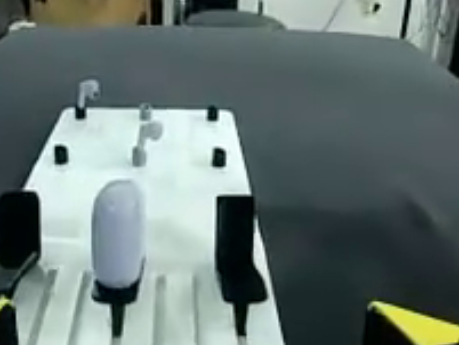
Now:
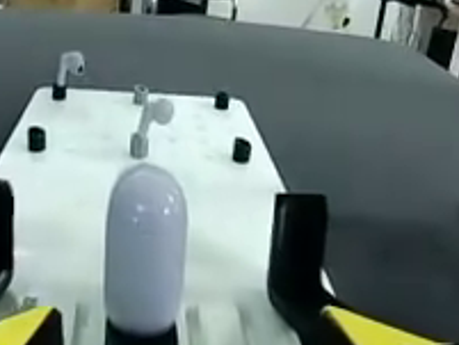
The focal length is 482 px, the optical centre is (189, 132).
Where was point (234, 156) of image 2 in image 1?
[212, 162]
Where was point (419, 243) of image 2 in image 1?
[356, 231]
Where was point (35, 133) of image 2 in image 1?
[60, 150]
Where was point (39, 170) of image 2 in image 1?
[63, 178]
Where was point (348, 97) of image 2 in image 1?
[331, 101]
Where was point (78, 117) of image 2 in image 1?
[95, 133]
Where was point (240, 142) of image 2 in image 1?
[217, 151]
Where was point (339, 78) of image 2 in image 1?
[328, 83]
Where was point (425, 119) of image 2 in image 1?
[400, 120]
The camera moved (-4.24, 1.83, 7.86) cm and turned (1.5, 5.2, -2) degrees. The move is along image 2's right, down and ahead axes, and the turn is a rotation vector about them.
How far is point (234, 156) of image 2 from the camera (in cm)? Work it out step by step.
Same point in image 1: (212, 162)
Lens distortion: small
Corrected for the turn = (212, 162) rotated by (-1.5, -5.2, 2) degrees = (167, 175)
Parallax in x = 167 - 234 = -67 px
Pixels from centre = 167 - 189 = -22 px
Depth = (focal length · move right - pixels from centre · move ahead) / parallax = (482 · (-4.24) - (-22) · 7.86) / (-67) = (-2043.68 - (-172.92)) / (-67) = -1870.76 / (-67) = 27.9 cm
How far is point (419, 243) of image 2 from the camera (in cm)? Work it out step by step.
Same point in image 1: (356, 231)
Lens distortion: too large to triangulate
Depth ≈ 23.4 cm
